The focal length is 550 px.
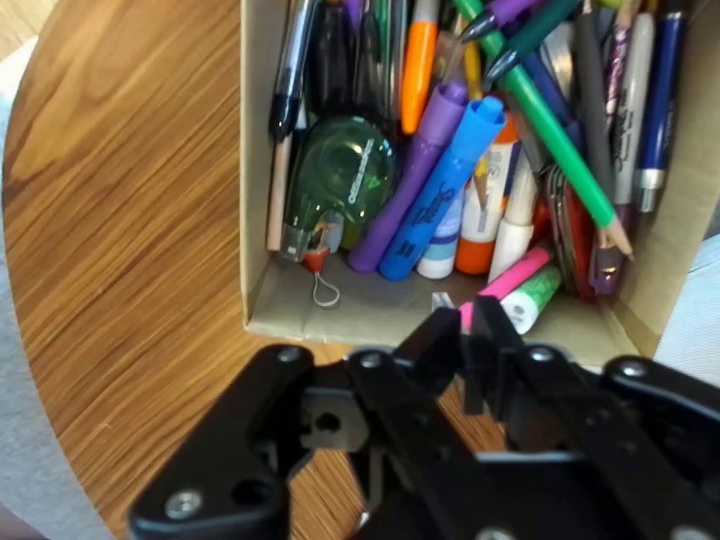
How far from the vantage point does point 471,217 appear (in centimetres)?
30.1

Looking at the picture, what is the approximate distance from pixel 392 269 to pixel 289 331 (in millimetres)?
75

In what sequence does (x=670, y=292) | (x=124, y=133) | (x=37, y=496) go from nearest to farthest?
(x=670, y=292) < (x=124, y=133) < (x=37, y=496)

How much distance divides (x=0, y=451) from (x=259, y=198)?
110.8 cm

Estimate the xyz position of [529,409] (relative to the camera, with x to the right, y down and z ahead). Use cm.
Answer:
(3.7, 3.0, 11.8)

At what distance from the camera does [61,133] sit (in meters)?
0.34

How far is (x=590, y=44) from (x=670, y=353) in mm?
602

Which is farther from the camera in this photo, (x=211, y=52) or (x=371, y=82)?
(x=211, y=52)

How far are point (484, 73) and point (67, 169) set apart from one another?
26.0cm

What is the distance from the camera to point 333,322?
0.907 feet

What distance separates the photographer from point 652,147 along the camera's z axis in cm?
25.4

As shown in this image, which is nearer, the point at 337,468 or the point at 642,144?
the point at 337,468

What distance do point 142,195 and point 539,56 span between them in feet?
0.81

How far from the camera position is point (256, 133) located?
0.24m

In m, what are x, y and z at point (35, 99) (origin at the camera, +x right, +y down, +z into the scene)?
(-0.194, -0.102, 0.330)

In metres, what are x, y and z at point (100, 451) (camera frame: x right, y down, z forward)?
(-0.206, 0.145, 0.437)

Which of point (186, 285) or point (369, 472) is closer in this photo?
point (369, 472)

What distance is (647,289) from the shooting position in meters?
0.27

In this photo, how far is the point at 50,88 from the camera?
0.33 m

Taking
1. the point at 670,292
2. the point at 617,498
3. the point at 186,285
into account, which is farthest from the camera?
the point at 186,285

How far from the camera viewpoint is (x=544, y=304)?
0.944 ft

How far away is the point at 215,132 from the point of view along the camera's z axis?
0.33 m

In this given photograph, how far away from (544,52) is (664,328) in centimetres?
14.0
